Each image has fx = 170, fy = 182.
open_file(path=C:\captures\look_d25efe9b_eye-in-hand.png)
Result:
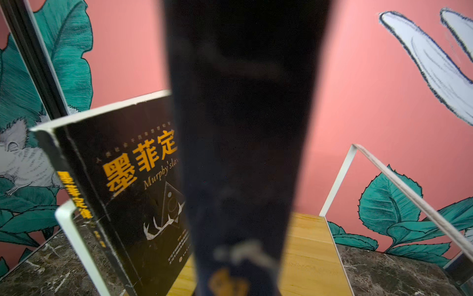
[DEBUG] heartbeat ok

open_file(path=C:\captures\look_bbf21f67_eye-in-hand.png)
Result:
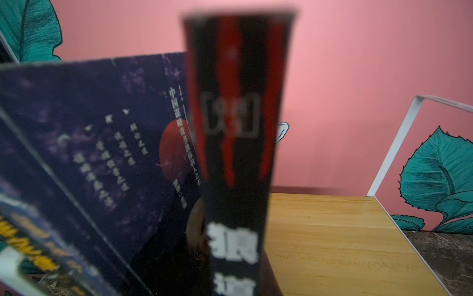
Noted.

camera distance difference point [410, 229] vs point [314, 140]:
61 mm
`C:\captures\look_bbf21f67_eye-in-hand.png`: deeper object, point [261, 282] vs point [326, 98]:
point [326, 98]
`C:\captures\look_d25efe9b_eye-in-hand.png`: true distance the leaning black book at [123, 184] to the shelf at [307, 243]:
282 mm
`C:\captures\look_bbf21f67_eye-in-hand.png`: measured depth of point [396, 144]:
225 mm
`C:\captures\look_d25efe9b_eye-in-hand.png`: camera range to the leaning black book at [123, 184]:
141 mm
